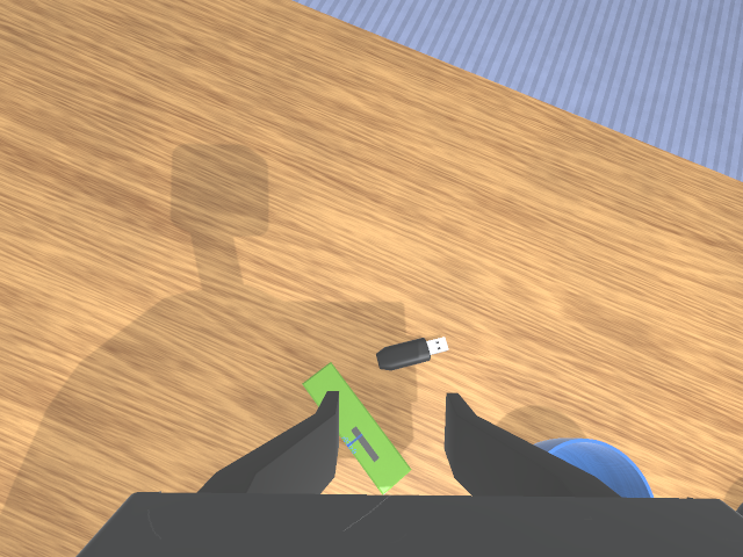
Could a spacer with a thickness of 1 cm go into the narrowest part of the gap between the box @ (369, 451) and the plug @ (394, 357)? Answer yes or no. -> Yes.
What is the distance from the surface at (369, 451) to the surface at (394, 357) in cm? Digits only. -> 6
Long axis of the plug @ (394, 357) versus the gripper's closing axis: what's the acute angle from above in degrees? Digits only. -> 15
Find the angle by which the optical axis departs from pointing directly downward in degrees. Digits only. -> 19
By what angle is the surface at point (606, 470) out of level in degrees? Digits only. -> 84
